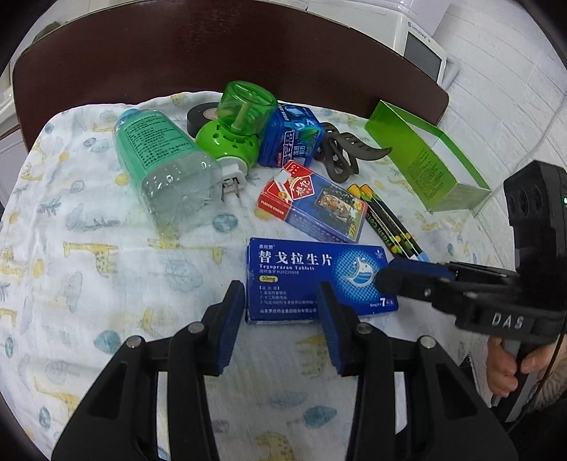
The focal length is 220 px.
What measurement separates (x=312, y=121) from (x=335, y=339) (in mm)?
186

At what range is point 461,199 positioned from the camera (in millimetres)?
272

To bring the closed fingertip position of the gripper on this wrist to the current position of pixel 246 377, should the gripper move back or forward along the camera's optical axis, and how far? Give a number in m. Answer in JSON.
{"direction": "back", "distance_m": 0.026}

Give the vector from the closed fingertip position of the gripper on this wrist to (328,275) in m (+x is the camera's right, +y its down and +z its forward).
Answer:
(0.029, -0.006, 0.009)

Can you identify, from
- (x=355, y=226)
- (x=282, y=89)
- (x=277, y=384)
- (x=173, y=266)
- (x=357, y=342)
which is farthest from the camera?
(x=282, y=89)

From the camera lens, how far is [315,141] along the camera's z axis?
0.635 ft

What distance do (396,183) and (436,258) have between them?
0.121 metres

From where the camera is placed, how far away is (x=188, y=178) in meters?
0.115

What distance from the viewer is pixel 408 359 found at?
0.061m

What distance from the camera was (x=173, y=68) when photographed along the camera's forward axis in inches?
7.13

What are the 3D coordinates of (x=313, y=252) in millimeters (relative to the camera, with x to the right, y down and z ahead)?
(20, 14, 145)

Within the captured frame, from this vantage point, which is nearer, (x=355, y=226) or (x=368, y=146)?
(x=355, y=226)

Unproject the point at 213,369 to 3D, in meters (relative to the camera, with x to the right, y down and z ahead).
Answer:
(-0.025, 0.049, 0.063)

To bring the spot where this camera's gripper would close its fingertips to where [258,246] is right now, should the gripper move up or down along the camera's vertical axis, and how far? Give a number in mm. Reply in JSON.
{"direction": "up", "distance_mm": 25}

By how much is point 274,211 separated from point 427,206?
0.786 ft

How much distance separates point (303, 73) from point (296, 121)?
141 mm

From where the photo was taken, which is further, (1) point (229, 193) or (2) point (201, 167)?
(1) point (229, 193)

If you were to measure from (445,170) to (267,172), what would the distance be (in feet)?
0.790

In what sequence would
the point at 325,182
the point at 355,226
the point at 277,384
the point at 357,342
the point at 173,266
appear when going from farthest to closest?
the point at 325,182 → the point at 355,226 → the point at 173,266 → the point at 277,384 → the point at 357,342

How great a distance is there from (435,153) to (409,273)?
0.740 feet

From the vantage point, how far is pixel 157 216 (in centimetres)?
11.5

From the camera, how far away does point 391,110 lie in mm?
291

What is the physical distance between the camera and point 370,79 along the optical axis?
276 millimetres

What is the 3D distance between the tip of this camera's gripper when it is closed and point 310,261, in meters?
0.025

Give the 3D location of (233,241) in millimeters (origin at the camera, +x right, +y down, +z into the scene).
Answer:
(-37, 7, 154)

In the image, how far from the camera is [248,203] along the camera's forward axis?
0.179 m

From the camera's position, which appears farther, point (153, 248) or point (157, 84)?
point (157, 84)
